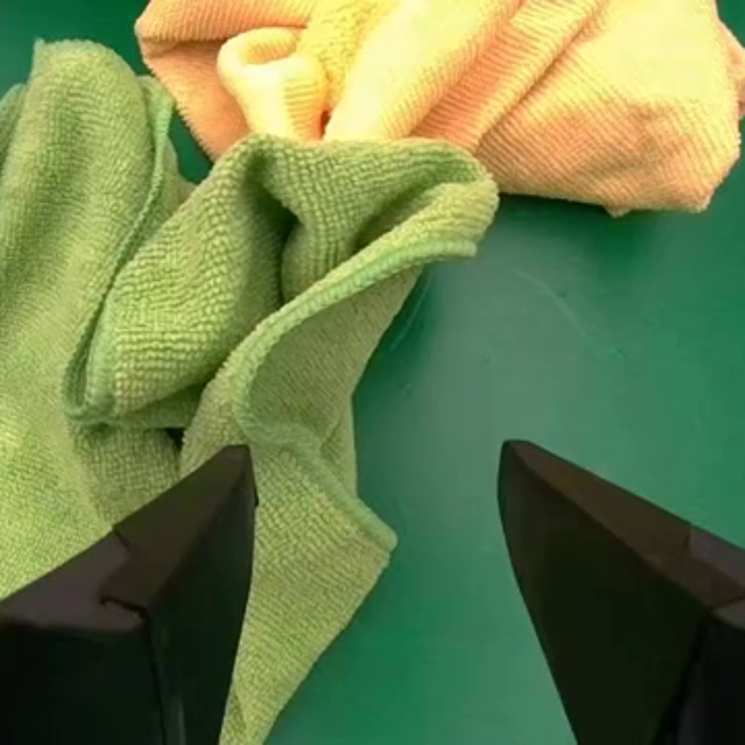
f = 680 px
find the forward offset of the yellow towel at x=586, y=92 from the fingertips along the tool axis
About 11.5 cm.
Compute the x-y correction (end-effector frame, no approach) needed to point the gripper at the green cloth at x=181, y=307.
Left 4.1 cm; up 1.3 cm.
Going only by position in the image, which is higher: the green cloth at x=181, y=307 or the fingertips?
The green cloth at x=181, y=307.
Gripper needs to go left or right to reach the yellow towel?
Right.
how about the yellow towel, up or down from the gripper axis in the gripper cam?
Up.
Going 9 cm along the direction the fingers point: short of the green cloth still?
No.
